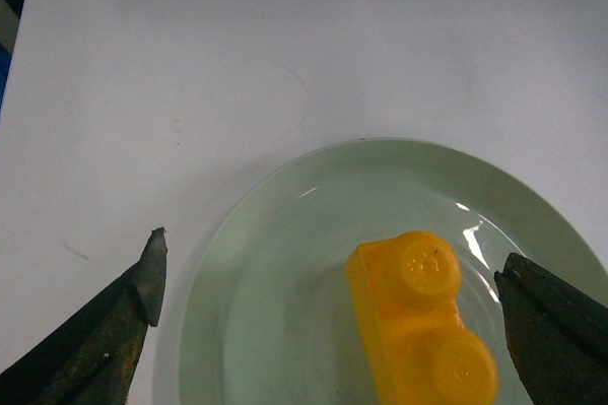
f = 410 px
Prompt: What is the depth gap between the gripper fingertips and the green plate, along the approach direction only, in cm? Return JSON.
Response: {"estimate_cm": 3.5}

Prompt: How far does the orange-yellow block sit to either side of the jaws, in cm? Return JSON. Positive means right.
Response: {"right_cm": 3.3}

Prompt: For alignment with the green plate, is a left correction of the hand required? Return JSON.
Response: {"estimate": true}

